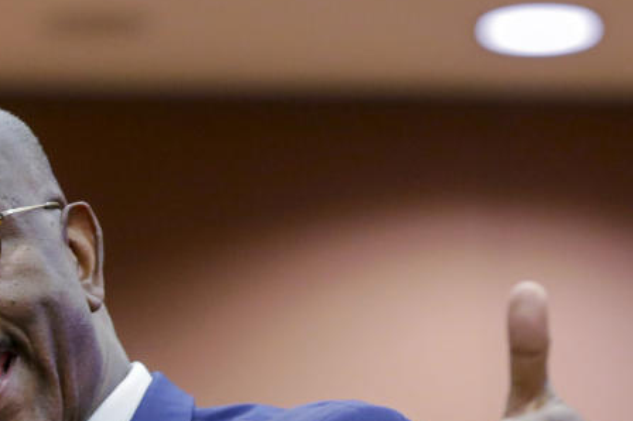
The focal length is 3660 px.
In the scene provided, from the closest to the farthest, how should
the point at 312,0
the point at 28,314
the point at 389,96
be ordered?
the point at 28,314
the point at 312,0
the point at 389,96

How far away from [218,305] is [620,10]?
178cm

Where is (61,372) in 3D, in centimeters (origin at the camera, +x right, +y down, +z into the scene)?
(-25, 16, 365)

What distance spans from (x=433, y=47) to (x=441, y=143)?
0.97 m

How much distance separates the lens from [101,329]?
3845 millimetres

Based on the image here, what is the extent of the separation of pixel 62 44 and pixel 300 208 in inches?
47.8

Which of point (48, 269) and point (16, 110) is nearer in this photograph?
point (48, 269)

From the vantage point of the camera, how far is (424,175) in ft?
38.6

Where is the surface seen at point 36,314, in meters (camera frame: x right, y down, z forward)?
(-0.28, 0.10, 3.61)

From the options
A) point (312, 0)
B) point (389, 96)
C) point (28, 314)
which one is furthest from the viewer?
point (389, 96)

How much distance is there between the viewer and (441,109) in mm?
11910

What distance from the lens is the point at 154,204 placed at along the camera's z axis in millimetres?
11518

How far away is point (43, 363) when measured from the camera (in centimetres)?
362

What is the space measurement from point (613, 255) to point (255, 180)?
3.89 feet

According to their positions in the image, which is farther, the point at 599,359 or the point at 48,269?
the point at 599,359

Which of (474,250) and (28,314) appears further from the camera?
(474,250)

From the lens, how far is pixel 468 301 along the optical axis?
11656mm

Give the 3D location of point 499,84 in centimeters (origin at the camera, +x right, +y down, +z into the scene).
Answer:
(59, -40, 1170)

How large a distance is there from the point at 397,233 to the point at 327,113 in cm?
47

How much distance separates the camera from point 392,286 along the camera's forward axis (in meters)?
11.6

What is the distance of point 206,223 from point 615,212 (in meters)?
1.35

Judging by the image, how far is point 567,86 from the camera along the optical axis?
38.4 feet

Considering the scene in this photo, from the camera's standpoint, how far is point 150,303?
1138 centimetres
